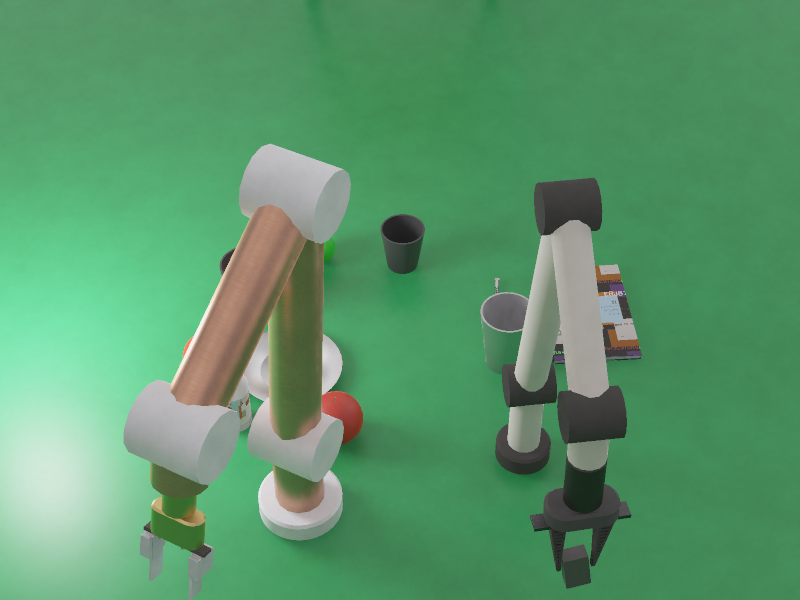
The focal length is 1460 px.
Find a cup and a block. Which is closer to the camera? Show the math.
Cup: at (502, 328), depth ≈ 234.7 cm
Block: at (575, 566), depth ≈ 187.7 cm
Compare the depths: 187.7 < 234.7
Answer: block
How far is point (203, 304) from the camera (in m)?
2.442
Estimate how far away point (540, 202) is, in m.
1.722
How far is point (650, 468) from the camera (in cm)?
220.4
